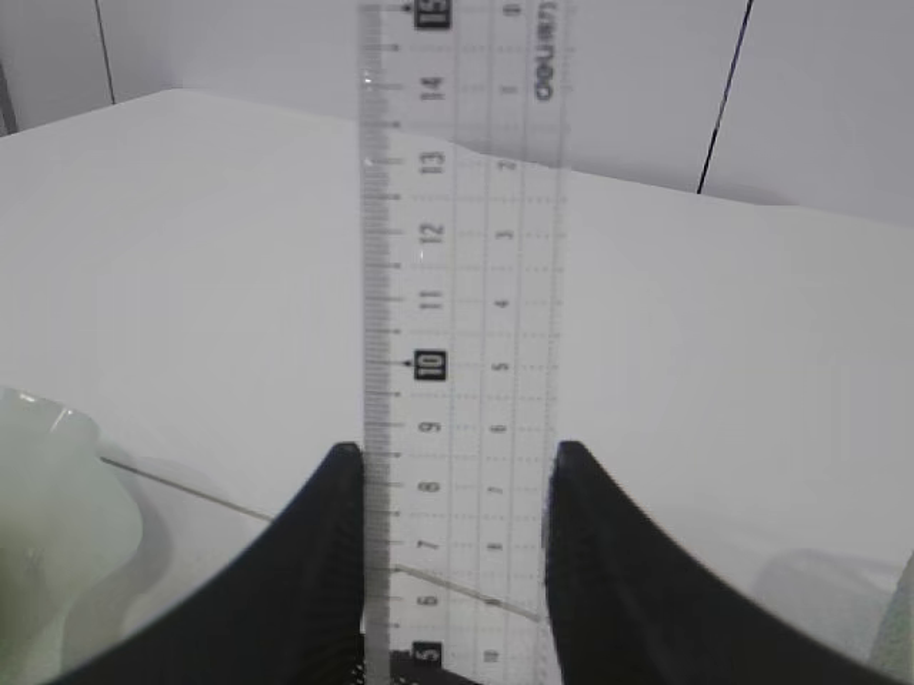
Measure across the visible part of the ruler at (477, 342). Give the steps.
Real span: about 3.0 cm
Opposite edges: (364, 342), (557, 342)
Apparent span = 557 - 364 = 193 px
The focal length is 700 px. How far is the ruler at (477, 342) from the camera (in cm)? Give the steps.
Distance from the camera = focal length * real span / apparent span = 700 * 3.0 / 193 = 10.9 cm
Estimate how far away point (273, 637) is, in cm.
6.7
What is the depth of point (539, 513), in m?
0.12
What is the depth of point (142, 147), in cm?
75.8
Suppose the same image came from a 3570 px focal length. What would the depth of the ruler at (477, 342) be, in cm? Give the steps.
Distance from the camera = focal length * real span / apparent span = 3570 * 3.0 / 193 = 55.5 cm
